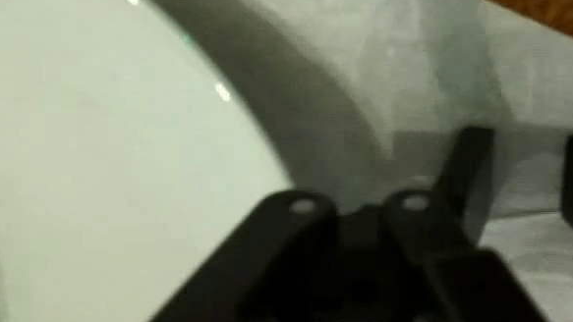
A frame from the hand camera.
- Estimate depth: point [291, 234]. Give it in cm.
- 11.6 cm
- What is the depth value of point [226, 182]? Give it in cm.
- 15.9 cm
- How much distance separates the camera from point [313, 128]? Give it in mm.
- 170 mm
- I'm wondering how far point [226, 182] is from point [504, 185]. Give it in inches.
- 2.5 in
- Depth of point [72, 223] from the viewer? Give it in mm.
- 181 mm
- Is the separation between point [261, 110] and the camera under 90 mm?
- No
